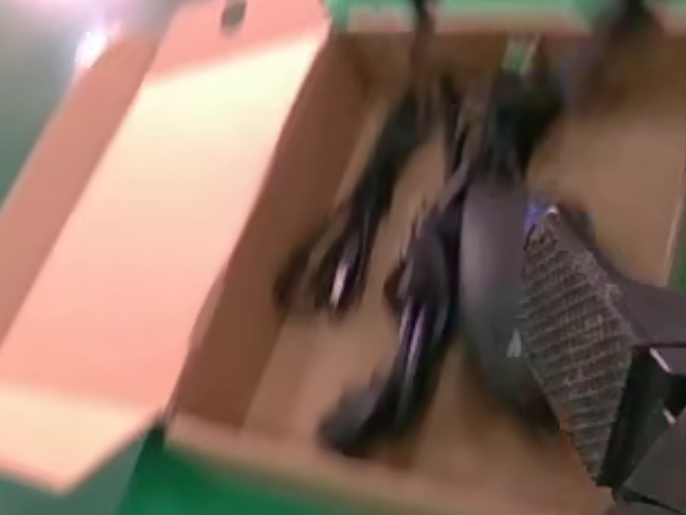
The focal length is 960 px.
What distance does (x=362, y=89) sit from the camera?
16.30 inches

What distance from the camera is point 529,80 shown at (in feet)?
1.222

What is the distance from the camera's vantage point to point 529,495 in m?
0.325

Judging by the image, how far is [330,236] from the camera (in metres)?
0.391

